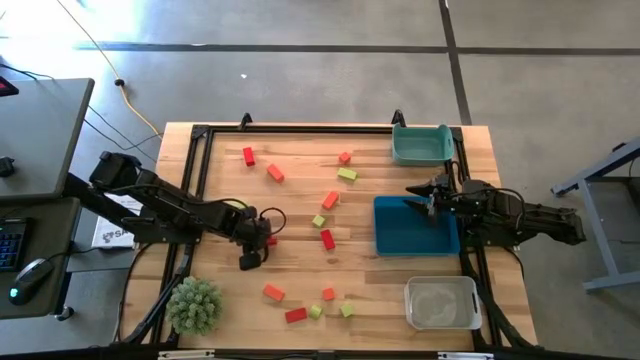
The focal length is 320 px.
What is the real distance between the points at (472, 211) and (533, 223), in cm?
20.5
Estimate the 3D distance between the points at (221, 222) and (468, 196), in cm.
61.1
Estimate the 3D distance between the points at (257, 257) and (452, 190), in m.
0.577
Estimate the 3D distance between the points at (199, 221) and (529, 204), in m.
0.851
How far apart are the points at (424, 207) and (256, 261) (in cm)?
48.8
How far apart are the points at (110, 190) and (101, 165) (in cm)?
6.2
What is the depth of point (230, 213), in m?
0.804
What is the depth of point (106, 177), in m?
0.672
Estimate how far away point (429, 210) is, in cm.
84.2
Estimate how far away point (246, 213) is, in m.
0.966
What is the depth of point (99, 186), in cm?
67.1
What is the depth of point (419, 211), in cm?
90.5
